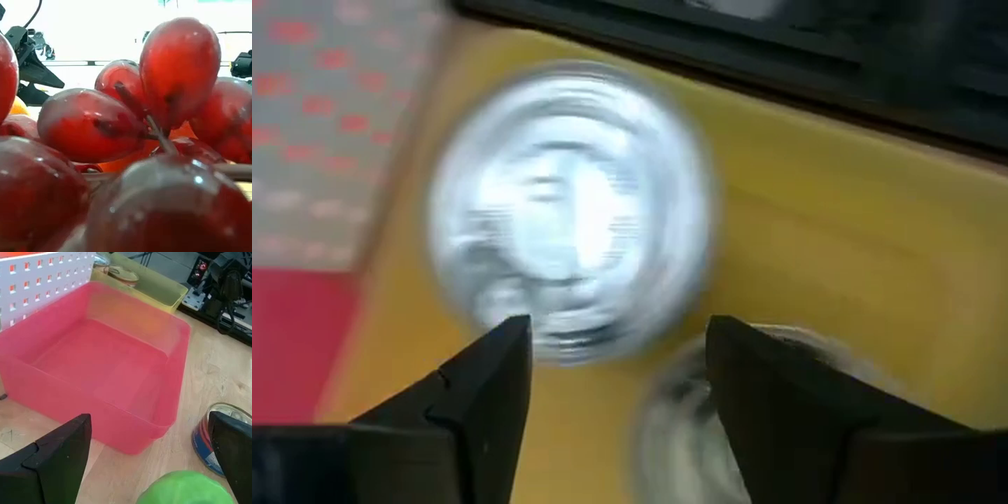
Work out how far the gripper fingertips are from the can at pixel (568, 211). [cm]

Approx. 3 centimetres.

